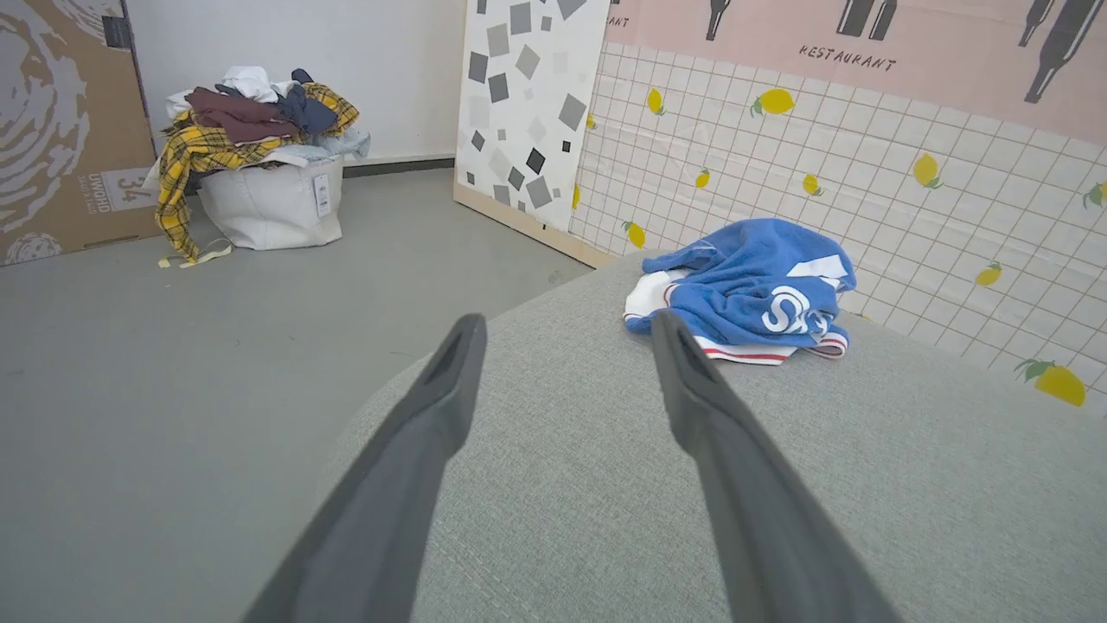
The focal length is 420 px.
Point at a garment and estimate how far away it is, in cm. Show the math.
Position in the image: (752, 290)
Endpoints: (642, 275), (838, 301)
Size in the image = √((838 − 642)² + (301 − 275)²) = 198 px
Actual size ≈ 18.1 cm
Depth = focal length × actual size / size in the image = 420 × 18.1 / 198 = 38.4 cm
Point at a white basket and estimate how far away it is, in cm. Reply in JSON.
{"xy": [272, 203], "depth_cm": 108.1}
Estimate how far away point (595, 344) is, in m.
0.37
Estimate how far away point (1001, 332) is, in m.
0.77
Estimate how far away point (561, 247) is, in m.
1.39
